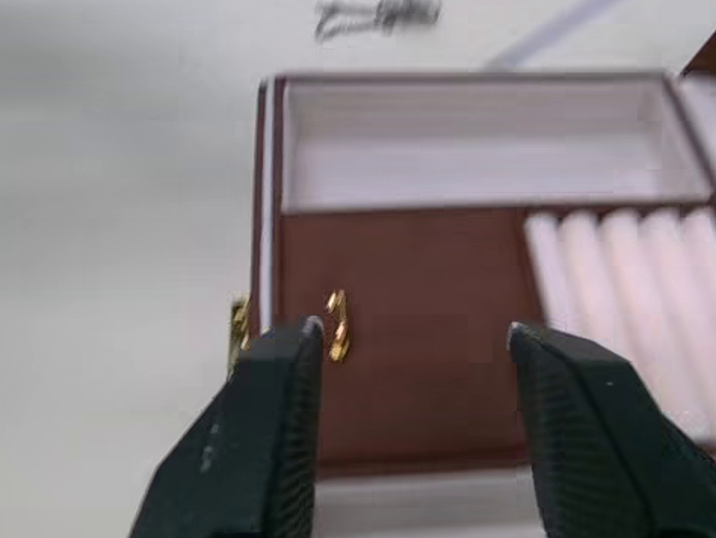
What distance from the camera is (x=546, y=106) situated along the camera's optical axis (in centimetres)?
23.5

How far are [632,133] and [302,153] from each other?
13.7 centimetres

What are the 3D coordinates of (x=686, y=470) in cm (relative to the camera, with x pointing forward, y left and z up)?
(5.9, -3.4, -2.1)

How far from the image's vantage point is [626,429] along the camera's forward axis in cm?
6.3

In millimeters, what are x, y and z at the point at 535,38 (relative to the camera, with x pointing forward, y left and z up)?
(316, -95, 123)

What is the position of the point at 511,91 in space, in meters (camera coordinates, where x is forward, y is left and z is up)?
(0.228, -0.059, 0.068)

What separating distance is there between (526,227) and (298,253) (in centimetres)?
7.2

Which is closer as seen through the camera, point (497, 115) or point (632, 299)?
point (632, 299)

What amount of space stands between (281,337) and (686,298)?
0.455 ft

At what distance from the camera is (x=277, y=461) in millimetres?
60

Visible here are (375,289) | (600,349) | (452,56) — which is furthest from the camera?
(452,56)

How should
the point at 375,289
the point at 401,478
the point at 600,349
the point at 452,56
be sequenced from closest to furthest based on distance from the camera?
the point at 600,349 → the point at 401,478 → the point at 375,289 → the point at 452,56

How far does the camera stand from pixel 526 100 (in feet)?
0.759

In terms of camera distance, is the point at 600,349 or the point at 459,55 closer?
the point at 600,349

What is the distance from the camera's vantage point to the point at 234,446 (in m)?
0.062

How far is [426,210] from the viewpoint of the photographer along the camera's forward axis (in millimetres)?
185

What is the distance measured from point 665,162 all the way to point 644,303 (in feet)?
0.286

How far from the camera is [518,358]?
0.097 m

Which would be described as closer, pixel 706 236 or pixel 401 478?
pixel 401 478

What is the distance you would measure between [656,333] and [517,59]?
0.621ft

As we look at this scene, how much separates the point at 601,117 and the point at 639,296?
9.9 centimetres

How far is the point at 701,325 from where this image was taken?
16.5 centimetres

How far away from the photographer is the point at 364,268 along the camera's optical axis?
174mm
